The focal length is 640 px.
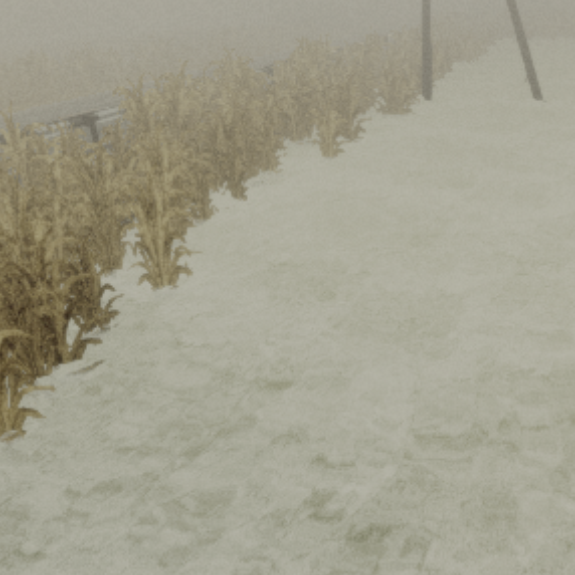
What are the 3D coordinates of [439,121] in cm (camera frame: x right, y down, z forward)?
(486, -527, 1965)

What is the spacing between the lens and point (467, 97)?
24.5 metres

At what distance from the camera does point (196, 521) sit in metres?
5.33

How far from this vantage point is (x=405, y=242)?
34.1 ft

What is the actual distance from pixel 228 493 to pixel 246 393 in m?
1.47

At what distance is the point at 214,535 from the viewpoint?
5169 mm

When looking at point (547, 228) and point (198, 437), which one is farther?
point (547, 228)

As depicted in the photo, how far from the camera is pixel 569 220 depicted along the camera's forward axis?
34.8 feet

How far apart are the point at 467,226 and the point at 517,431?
5.68 m

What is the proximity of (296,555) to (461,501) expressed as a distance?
1.36m

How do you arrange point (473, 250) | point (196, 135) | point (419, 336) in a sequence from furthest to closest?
point (196, 135), point (473, 250), point (419, 336)

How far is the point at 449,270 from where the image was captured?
920cm

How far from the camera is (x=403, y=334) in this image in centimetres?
764

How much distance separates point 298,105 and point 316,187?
365 centimetres

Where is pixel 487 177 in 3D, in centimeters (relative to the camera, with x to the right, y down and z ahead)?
(438, -239, 1340)

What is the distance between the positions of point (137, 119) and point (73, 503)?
8.96 metres

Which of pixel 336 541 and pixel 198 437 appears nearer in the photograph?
pixel 336 541

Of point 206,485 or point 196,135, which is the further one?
point 196,135

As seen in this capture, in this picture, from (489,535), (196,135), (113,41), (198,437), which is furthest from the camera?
(113,41)

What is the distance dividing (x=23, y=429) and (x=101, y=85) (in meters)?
26.6

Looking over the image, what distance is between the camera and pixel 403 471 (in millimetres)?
5515

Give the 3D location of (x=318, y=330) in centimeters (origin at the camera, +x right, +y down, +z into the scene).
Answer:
(43, 52, 796)
